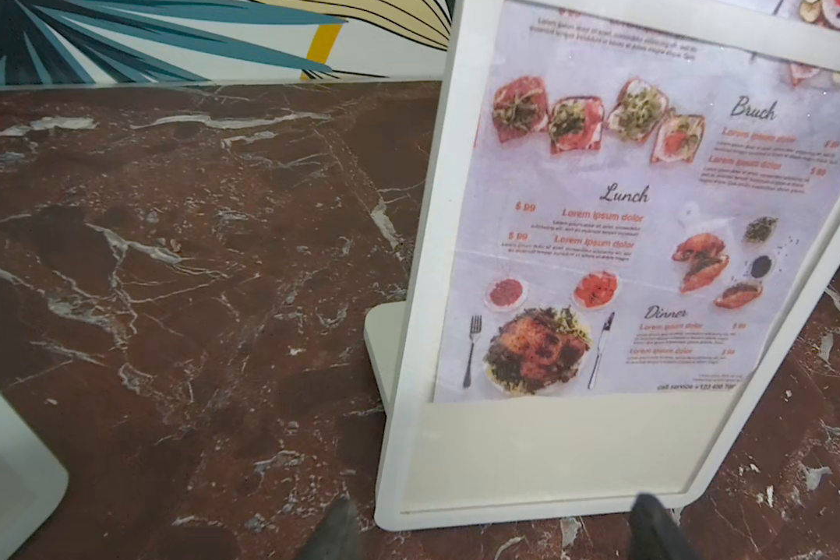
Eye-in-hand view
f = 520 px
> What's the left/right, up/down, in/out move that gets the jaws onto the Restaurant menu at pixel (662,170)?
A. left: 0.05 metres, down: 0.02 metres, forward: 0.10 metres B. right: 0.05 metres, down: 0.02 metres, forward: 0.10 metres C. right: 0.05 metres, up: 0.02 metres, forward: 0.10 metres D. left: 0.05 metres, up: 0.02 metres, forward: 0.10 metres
C. right: 0.05 metres, up: 0.02 metres, forward: 0.10 metres
